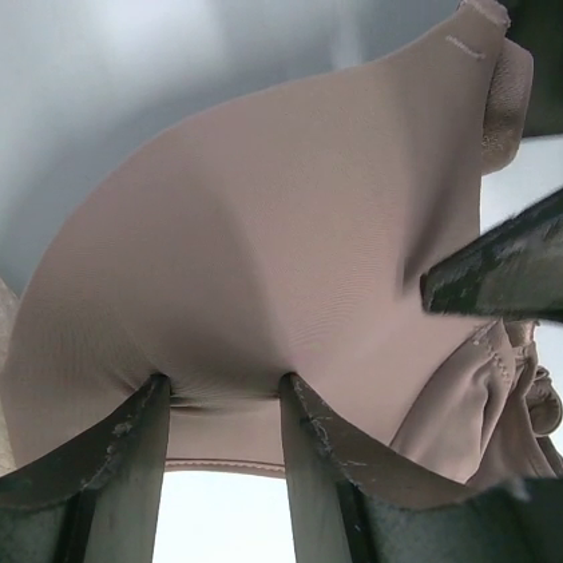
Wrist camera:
How close are the fingertips to the bra at (x=265, y=254), distance-wise in centimetres?
Approx. 3.9 centimetres
